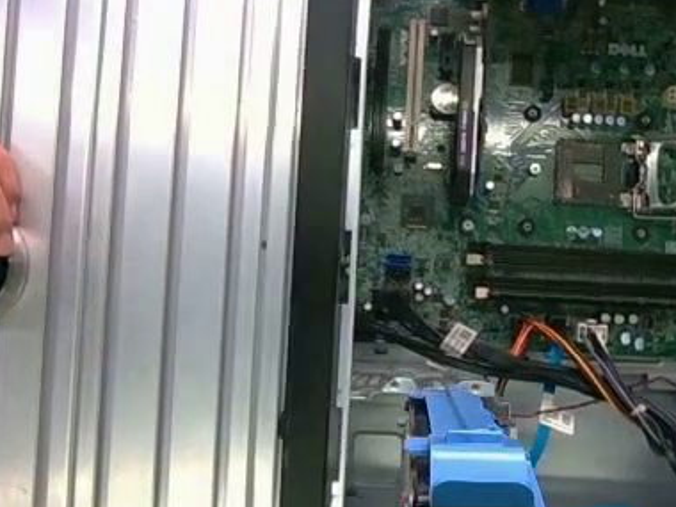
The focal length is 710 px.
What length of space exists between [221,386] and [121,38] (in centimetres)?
24.6

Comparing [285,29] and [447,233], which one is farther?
[285,29]

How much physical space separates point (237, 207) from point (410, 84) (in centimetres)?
14.1

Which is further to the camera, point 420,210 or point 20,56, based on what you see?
point 20,56

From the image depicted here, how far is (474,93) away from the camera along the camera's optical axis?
1.283ft

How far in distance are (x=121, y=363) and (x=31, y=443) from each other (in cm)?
8.0

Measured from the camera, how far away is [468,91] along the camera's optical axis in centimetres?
39.2

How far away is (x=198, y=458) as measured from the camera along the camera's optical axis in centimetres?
47.4

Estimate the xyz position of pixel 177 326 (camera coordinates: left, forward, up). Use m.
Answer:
(0.107, 0.485, -0.049)

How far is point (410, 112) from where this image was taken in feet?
1.476

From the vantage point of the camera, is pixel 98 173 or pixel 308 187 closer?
pixel 308 187

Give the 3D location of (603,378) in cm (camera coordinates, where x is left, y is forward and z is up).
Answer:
(-15.3, 38.8, -7.1)

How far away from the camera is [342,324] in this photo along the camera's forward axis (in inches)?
11.97

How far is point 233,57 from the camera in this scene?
49.9 centimetres

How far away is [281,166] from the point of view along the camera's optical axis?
0.488 meters

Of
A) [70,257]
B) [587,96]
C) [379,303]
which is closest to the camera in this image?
[379,303]

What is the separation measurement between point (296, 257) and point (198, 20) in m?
0.268

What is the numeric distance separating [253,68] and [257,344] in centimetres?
18.6

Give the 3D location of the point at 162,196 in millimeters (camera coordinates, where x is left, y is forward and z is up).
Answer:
(116, 494, 37)

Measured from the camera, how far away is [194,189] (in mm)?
493

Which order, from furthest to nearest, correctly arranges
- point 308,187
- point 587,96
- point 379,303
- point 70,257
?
point 70,257 > point 587,96 > point 379,303 > point 308,187

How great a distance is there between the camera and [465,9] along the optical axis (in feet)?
1.527

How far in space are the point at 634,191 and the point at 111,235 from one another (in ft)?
1.139
